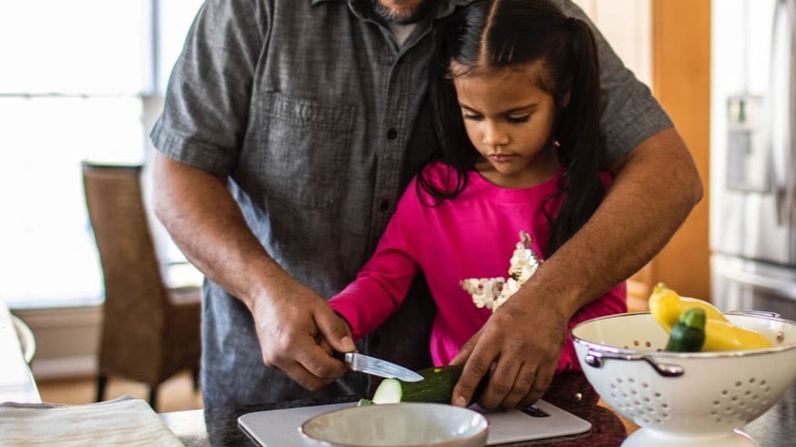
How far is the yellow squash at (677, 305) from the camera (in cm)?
87.5
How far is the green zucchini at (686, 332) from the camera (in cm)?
84.1
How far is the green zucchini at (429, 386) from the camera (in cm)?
108.9
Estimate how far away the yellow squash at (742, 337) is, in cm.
86.7
